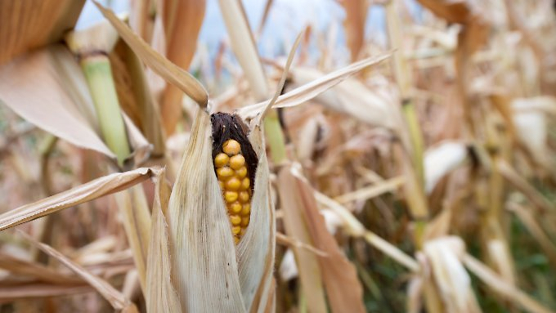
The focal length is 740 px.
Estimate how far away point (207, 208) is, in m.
0.529
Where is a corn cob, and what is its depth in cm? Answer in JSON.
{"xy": [234, 170], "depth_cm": 53.8}
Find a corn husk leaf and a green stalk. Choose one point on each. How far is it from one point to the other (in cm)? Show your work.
Corn husk leaf: pixel (312, 87), depth ≈ 56.5 cm
Green stalk: pixel (106, 104), depth ≈ 60.8 cm
Difference in the image plane ≈ 16.9 cm
Depth difference = 60.8 - 56.5 = 4.3 cm
Total distance = sqrt(difference in the image plane^2 + depth difference^2) = sqrt(16.9^2 + 4.3^2) = 17.4 cm
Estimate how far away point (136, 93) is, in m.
0.653
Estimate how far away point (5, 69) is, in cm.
63.3
